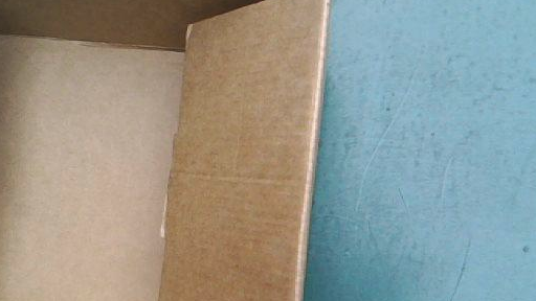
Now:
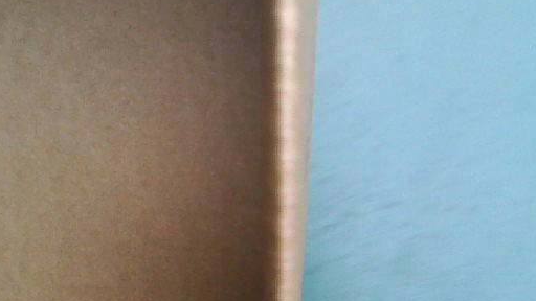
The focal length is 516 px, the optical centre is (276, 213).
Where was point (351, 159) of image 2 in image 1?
[496, 45]
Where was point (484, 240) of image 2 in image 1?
out of view
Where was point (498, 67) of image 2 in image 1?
out of view
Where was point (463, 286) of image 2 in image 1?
out of view
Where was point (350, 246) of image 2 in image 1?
[497, 115]
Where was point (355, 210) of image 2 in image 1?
[501, 86]
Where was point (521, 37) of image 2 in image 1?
out of view
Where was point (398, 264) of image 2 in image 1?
out of view
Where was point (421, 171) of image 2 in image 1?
out of view
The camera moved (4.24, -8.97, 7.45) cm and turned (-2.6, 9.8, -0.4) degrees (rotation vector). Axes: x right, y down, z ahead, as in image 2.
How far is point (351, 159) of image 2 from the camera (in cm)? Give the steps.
Match in image 1: (496, 45)
Lens distortion: small
Corrected for the turn = (496, 45) rotated by (2.6, -9.8, 0.4) degrees = (402, 30)
Disparity in y = 30 - 159 = -129 px
Pixels from centre = 30 - 213 = -183 px
Depth = (focal length * move down - pixels from centre * move ahead) / disparity = (516 * (-8.97) - (-183) * 7.45) / (-129) = (-4628.52 - (-1363.35)) / (-129) = -3265.17 / (-129) = 25.3 cm
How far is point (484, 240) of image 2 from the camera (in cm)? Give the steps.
Match in image 1: out of view, so can't triangulate
Depth: about 26.2 cm
